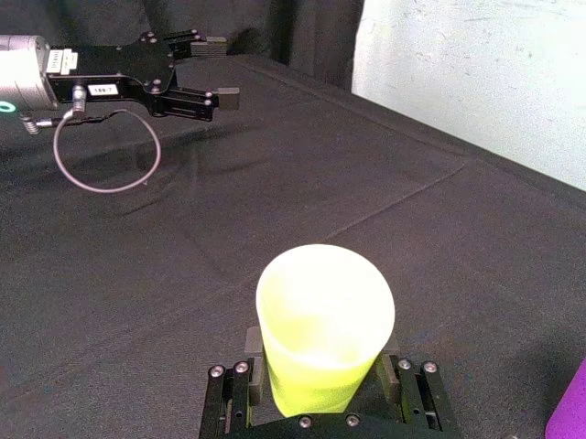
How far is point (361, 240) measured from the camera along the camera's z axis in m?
0.309

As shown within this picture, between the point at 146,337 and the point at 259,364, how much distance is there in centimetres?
12.0

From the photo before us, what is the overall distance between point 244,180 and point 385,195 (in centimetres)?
14.8

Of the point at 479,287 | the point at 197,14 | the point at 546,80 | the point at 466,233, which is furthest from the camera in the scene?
the point at 197,14

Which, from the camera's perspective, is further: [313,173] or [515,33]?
[515,33]

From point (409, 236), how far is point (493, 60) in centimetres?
50.8

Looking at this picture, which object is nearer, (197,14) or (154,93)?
(154,93)

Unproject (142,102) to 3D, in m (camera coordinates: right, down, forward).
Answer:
(-0.132, -0.105, 0.306)

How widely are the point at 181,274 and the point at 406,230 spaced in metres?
0.194

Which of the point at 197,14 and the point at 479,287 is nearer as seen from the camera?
the point at 479,287

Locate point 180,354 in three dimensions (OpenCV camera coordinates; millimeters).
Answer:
(-74, 83, 229)

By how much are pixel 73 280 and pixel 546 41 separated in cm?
71.0

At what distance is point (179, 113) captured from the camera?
30.5cm

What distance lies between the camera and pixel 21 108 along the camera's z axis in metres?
0.285

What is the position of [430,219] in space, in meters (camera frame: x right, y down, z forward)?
(0.122, -0.005, 0.328)

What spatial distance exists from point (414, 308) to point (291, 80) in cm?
50.1

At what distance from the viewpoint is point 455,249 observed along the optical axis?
29.9 cm

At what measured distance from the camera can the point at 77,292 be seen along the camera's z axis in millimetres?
270

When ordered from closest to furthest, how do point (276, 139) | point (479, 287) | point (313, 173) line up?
point (479, 287)
point (313, 173)
point (276, 139)

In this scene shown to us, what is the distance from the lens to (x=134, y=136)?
1.545 feet

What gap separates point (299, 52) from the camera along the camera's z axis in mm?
829

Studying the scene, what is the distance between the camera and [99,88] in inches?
11.55

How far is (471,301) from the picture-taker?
0.257 m
